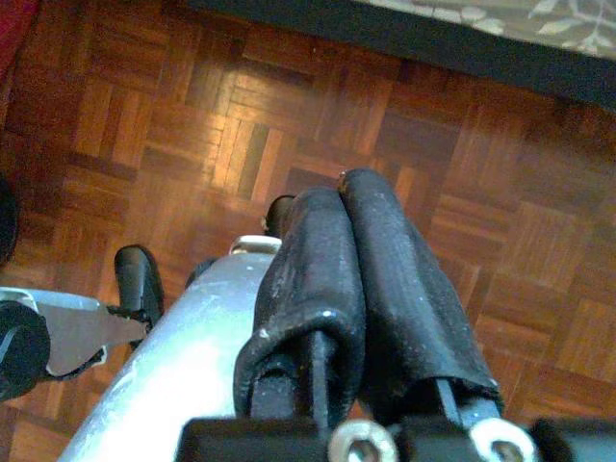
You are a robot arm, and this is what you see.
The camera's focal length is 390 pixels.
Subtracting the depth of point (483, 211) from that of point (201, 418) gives -60.7 centimeters.
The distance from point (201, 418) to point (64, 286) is 80.6 centimeters.
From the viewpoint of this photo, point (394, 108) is 64.5 centimeters away.
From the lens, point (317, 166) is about 66.3 centimeters away.
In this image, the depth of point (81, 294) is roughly 71.7 centimeters.
